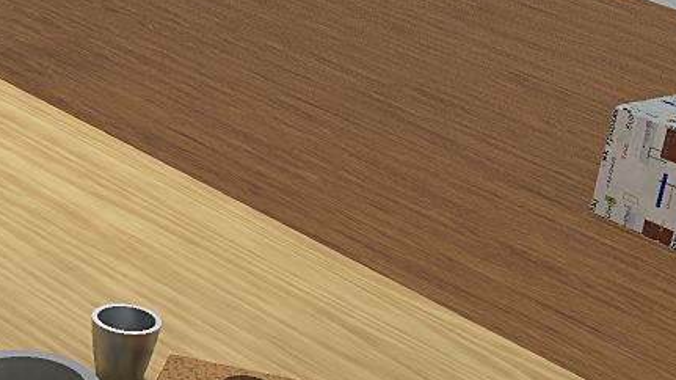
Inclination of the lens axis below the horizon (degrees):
19 deg
